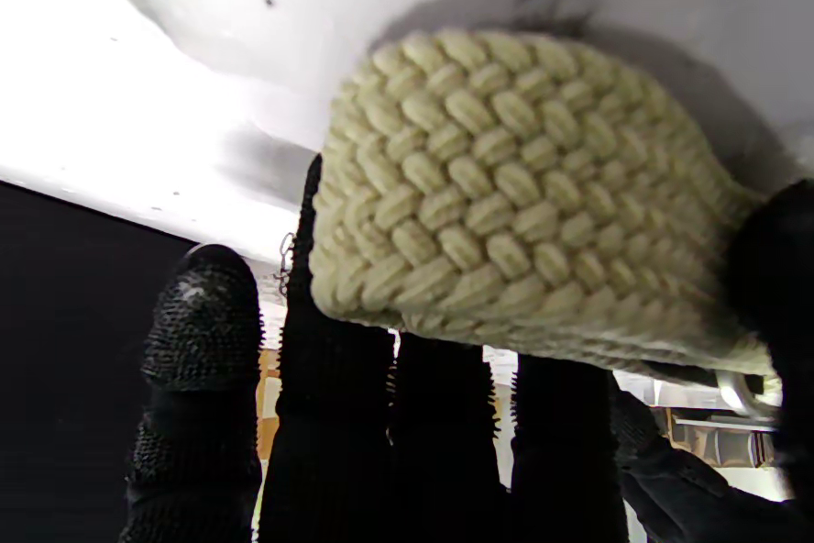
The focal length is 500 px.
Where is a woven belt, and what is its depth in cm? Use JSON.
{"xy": [510, 190], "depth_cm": 5.9}
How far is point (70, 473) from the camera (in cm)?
13.8
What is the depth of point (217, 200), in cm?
13.4
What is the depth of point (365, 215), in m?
0.064
